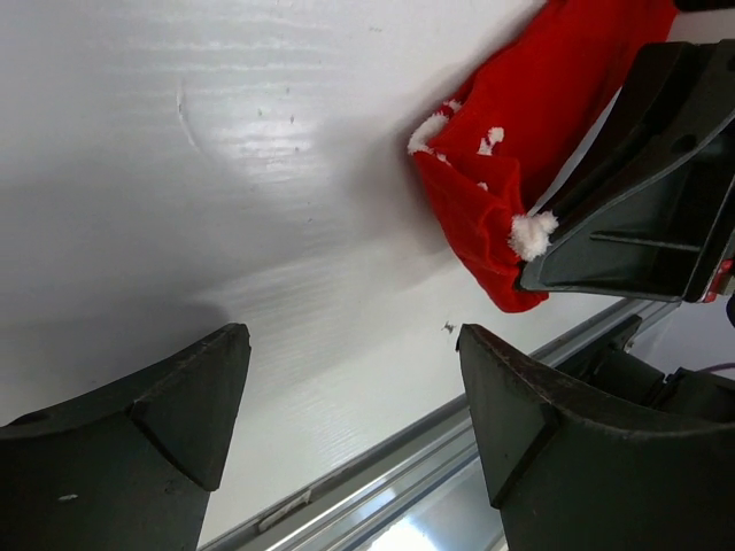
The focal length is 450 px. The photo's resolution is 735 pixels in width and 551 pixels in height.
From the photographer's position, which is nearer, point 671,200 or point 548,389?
point 548,389

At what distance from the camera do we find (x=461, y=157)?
0.153 metres

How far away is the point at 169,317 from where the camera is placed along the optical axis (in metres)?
0.137

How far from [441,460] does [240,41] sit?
324 mm

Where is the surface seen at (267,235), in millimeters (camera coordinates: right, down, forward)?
(-34, -15, 146)

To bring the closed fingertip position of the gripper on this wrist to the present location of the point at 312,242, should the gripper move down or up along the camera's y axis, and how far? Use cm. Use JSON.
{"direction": "up", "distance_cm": 3.0}

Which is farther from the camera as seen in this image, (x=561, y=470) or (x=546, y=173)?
(x=546, y=173)

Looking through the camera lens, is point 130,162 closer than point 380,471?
Yes

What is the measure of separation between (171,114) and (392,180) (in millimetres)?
84

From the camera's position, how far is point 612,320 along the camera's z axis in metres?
0.489

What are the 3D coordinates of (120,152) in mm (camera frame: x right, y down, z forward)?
(-60, -31, 107)

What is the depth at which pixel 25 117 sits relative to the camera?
0.093 metres

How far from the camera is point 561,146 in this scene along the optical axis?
209 millimetres

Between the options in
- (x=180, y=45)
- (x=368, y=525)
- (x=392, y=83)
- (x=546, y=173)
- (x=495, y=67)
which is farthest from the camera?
(x=368, y=525)

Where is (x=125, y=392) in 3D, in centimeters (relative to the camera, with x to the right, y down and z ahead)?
(-4.8, 2.2, 8.8)

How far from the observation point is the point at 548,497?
7.9 centimetres

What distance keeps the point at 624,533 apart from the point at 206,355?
0.310 ft

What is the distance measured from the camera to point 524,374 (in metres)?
0.096

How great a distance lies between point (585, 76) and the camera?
199mm

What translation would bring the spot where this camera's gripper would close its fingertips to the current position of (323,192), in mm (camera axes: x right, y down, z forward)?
(-10, -47, 3)

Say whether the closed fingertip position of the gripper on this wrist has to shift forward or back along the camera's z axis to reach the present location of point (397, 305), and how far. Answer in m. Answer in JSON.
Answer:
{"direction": "forward", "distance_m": 0.063}

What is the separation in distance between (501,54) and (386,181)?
67 mm

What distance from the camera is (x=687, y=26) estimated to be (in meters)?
0.199

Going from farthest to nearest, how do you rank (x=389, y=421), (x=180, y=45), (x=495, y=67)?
(x=389, y=421)
(x=495, y=67)
(x=180, y=45)

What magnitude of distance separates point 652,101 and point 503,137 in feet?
0.200

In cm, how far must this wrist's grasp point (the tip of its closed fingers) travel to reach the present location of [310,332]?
3.7

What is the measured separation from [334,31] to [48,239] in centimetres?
9.3
